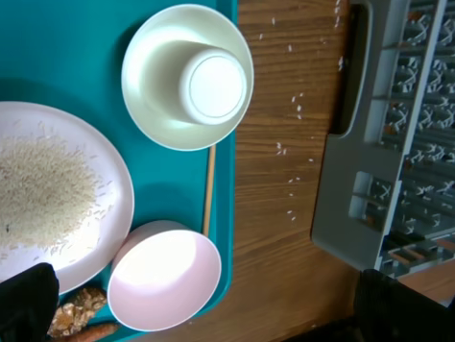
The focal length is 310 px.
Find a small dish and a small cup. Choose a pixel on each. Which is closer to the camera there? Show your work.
Small dish: pixel (188, 31), depth ≈ 26.1 cm
Small cup: pixel (194, 81), depth ≈ 22.1 cm
Compare the depths: 22.1 < 26.1
Answer: small cup
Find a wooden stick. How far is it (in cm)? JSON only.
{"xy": [209, 183], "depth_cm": 35.2}
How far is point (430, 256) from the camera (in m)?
0.434
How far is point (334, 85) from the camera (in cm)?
38.9
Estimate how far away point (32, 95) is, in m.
0.259
